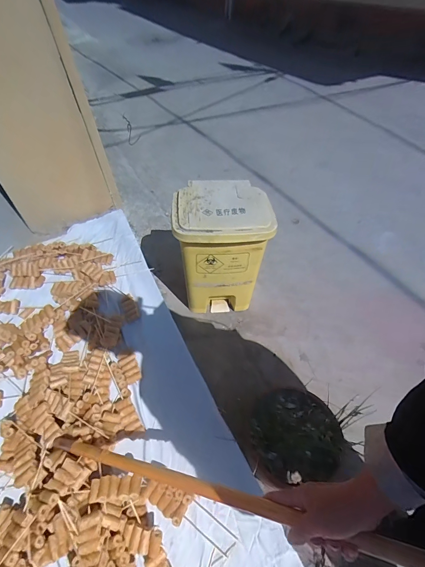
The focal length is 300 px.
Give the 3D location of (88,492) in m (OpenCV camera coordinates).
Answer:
(-0.242, 0.409, 0.605)

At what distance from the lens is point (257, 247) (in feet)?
3.382

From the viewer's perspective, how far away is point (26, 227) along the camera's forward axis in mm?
1062

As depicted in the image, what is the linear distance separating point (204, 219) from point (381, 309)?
3.117ft

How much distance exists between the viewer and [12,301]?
902 mm

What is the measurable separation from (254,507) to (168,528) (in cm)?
32.3

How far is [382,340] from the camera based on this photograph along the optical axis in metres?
1.240

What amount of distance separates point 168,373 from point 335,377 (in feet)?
2.197

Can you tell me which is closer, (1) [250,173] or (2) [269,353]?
(2) [269,353]

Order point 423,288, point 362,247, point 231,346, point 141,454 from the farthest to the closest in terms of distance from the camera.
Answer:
point 362,247 > point 423,288 > point 231,346 > point 141,454

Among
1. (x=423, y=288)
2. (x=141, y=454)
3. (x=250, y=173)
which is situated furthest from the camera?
(x=250, y=173)

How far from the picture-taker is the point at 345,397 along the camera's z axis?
1093 millimetres

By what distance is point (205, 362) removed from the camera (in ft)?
3.709

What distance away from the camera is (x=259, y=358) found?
46.40 inches

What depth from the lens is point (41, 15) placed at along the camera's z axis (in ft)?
2.269

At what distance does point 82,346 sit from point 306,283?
105.0cm

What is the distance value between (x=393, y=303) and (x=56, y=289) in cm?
140.4

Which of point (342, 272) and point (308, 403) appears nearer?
point (308, 403)

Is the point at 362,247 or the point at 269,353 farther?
the point at 362,247

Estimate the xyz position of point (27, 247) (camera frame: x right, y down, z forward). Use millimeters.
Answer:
(-618, -123, 1010)

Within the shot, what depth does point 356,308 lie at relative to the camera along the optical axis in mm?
1373

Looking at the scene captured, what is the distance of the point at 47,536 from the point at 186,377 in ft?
1.313

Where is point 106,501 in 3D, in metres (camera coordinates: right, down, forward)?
(-0.204, 0.419, 0.594)
